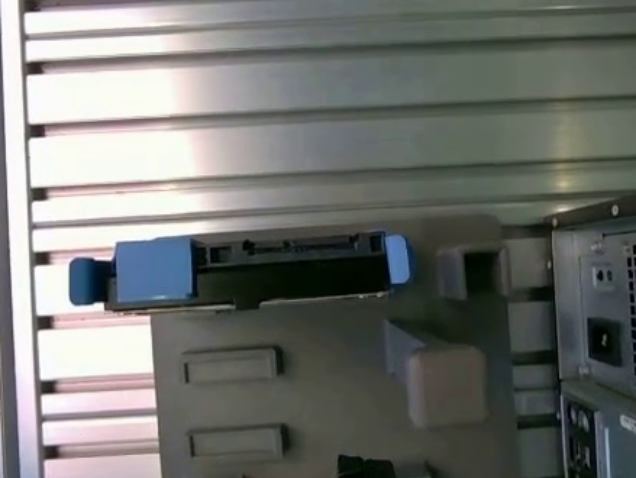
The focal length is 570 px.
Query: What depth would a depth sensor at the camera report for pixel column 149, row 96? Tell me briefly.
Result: Close to 0.362 meters.
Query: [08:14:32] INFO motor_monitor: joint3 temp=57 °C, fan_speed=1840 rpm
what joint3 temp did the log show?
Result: the log showed a joint3 temp of 57 °c.
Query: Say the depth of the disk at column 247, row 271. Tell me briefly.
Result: The disk at column 247, row 271 sits about 0.200 meters away.
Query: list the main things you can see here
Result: black drive with blue clips, grey fixture, ridged metal surface, part of a computer case
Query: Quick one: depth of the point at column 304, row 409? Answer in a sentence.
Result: The camera is 0.343 meters from the point at column 304, row 409.
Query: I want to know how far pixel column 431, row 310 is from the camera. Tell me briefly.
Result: Depth: 0.348 meters.
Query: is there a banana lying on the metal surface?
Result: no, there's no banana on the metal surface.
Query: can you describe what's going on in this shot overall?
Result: it looks down on a ridged silver metal work surface with a grey fixture sitting on it. a black drive-like part with blue ends rests along the upper edge of the fixture. part of a metal computer case with a power socket shows at the right edge.
